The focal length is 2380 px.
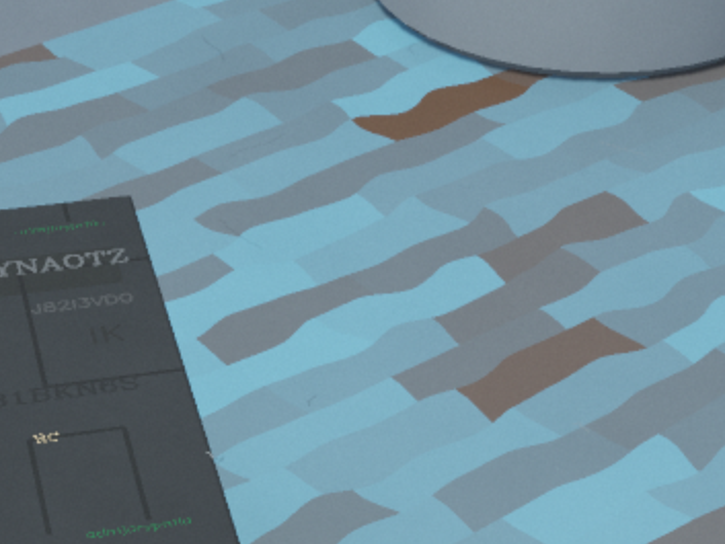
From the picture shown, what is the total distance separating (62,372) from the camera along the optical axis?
0.469 meters

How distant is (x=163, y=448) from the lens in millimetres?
448

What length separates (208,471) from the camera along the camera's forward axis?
0.442 m

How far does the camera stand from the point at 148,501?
43.5cm

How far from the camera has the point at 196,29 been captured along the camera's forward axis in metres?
0.751

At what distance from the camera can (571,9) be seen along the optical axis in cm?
71.0

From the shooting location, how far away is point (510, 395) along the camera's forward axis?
0.585m

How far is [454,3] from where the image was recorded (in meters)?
0.726
